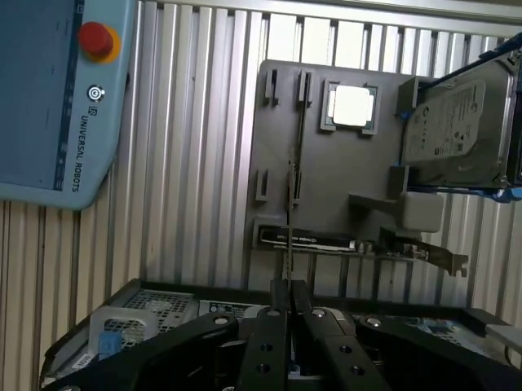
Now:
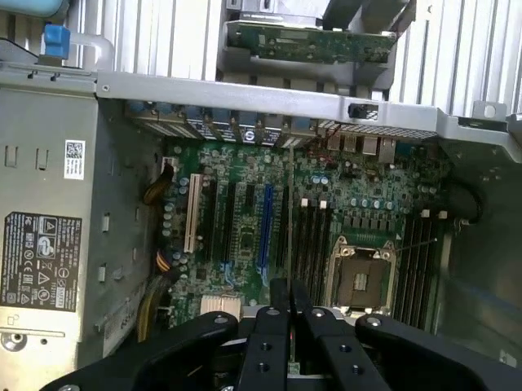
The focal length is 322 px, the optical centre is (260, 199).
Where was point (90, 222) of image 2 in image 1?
out of view
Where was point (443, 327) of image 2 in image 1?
out of view
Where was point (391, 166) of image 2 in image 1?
hidden
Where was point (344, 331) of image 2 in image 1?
on the gripper
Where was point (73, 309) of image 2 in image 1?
out of view
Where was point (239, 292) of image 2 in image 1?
out of view
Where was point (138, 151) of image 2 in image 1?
hidden
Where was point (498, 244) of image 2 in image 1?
out of view
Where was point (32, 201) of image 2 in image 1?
out of view
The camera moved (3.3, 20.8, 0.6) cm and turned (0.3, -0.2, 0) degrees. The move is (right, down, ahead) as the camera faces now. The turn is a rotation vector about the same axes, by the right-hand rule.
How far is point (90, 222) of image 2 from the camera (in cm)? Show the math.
Same point in image 1: out of view, so can't triangulate
Depth ≈ 21.5 cm
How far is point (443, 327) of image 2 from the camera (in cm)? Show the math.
Same point in image 1: out of view, so can't triangulate
Depth ≈ 36.6 cm
